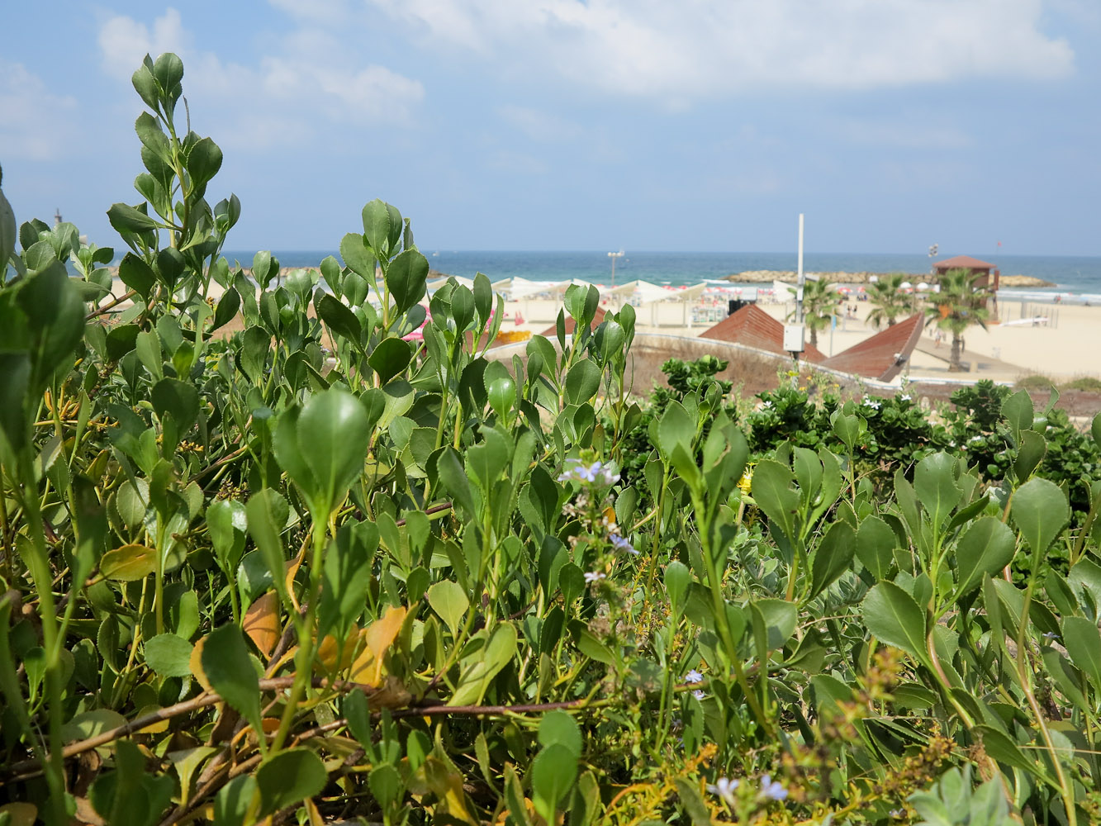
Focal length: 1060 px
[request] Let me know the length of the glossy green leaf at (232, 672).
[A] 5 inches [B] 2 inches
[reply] B
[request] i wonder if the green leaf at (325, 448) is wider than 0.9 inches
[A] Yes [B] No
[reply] A
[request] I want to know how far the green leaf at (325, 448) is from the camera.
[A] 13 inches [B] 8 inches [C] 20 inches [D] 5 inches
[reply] C
